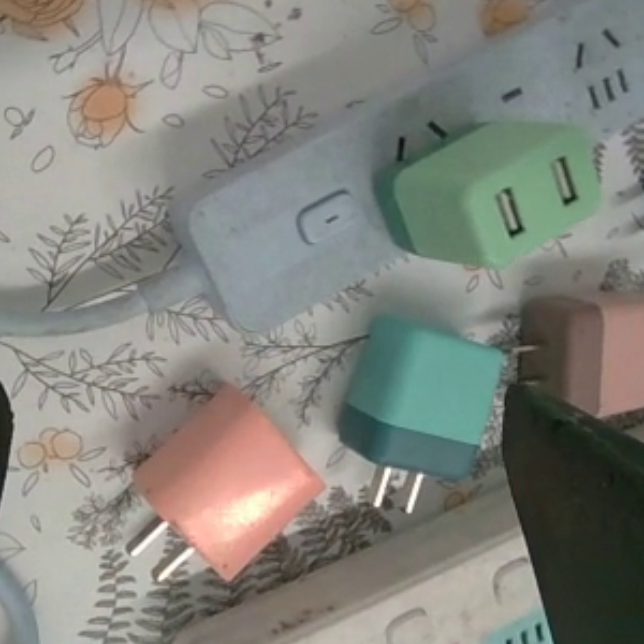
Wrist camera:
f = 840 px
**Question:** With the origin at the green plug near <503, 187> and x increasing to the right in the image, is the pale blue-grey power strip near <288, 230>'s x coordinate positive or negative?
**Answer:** negative

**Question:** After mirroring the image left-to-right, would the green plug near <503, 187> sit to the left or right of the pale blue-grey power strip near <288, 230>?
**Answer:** left

